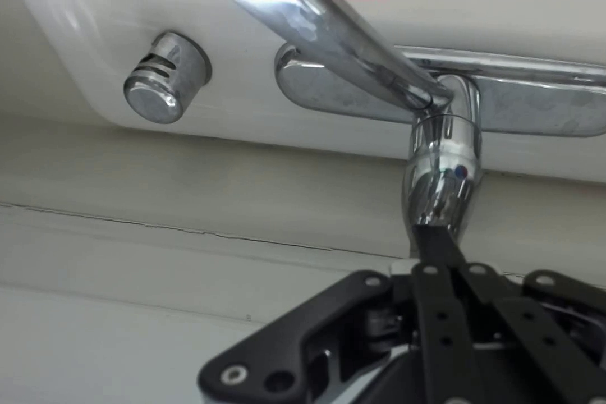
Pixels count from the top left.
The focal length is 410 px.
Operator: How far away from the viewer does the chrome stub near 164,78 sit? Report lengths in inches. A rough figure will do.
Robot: 11 inches.
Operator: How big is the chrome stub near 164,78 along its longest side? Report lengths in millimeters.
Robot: 68 millimeters.
